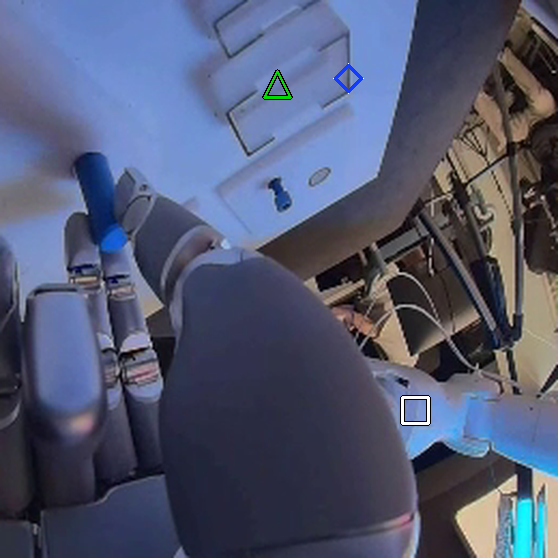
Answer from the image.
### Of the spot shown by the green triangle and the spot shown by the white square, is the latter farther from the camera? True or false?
true

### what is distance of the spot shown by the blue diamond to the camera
0.144 metres

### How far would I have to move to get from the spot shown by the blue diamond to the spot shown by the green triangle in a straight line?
0.041 metres

